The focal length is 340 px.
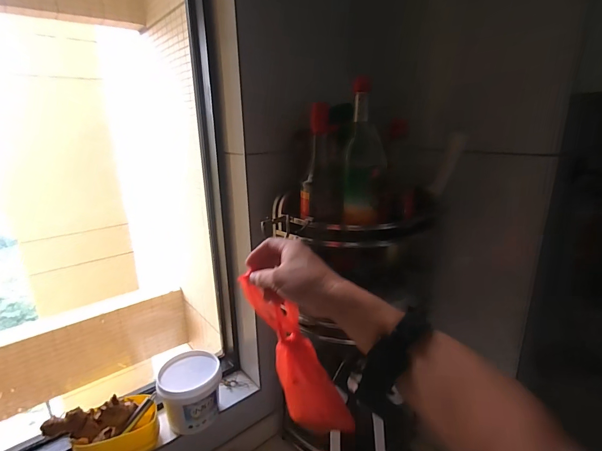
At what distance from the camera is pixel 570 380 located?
0.732 m

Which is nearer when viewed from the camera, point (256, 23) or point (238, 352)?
point (256, 23)

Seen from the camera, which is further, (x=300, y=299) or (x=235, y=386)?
(x=235, y=386)

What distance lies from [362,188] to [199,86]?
1.340ft

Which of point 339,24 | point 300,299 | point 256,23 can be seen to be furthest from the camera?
point 339,24

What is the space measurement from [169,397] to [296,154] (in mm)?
554

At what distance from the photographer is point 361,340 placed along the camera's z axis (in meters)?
0.353

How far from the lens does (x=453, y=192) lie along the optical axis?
2.917ft

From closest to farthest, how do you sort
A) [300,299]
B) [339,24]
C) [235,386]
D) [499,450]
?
1. [499,450]
2. [300,299]
3. [339,24]
4. [235,386]

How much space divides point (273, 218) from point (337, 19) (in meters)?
0.413

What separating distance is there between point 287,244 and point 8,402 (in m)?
0.641

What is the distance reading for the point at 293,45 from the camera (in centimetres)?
65.9

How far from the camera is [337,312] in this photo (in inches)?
14.33

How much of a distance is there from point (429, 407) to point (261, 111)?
0.557 metres

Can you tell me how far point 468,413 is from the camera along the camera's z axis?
0.273 meters

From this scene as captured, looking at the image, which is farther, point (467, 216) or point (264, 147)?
point (467, 216)

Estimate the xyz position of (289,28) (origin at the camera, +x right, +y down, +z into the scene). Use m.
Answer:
(-0.022, -0.377, 0.646)

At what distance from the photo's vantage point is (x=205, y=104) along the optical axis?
71.9cm

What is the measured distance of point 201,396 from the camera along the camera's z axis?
27.17 inches

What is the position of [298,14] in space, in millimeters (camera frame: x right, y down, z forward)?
(-6, -400, 640)

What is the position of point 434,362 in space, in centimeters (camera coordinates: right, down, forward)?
(11.9, 12.2, 30.1)

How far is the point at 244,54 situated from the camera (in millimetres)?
614

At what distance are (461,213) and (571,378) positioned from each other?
42.6 centimetres
